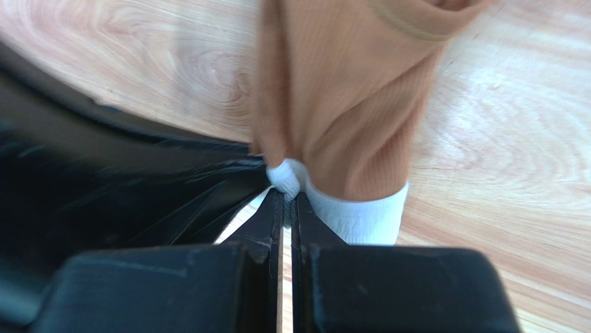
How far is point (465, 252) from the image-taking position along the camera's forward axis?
0.114 feet

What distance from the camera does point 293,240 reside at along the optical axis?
0.087 m

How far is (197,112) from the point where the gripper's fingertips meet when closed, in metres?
0.070

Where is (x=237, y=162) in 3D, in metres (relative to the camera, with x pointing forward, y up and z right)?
(0.121, 0.001, -0.022)

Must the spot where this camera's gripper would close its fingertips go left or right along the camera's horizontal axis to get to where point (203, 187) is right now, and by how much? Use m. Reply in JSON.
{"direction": "left", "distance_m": 0.032}

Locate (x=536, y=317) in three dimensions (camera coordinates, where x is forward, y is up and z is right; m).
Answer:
(0.147, -0.076, 0.122)

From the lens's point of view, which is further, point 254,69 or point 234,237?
point 254,69

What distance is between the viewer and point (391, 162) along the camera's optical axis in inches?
4.75

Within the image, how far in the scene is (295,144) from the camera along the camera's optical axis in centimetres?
13.1

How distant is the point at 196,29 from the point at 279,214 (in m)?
0.102

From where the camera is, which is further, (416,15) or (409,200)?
(409,200)

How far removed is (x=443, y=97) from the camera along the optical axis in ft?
0.411

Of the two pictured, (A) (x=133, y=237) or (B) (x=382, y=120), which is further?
(B) (x=382, y=120)

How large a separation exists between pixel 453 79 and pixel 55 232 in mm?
143

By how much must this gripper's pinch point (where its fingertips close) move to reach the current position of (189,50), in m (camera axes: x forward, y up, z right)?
(0.002, 0.076, -0.052)

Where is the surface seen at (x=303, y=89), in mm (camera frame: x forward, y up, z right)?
(122, 31, 5)

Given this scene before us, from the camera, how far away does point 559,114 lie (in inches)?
4.56

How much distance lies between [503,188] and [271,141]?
10.5 cm

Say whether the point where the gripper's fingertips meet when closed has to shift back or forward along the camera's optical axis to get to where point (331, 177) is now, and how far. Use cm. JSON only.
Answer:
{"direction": "back", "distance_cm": 2.4}

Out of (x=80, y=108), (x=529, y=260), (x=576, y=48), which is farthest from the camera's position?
(x=529, y=260)

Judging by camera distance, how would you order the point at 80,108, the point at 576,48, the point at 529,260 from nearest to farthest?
the point at 80,108 < the point at 576,48 < the point at 529,260

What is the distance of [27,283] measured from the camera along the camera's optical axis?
0.207 feet

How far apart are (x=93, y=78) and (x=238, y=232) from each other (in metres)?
0.148

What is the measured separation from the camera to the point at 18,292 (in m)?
0.062

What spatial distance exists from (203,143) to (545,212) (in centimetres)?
15.0

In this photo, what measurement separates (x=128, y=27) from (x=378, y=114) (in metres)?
0.138

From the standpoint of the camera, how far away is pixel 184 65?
0.155m
